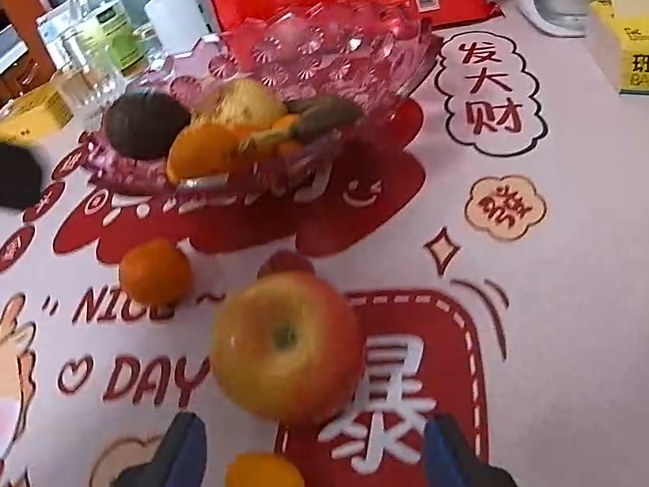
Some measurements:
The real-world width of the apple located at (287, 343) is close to 0.06 m.
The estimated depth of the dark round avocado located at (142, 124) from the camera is 0.31 m.
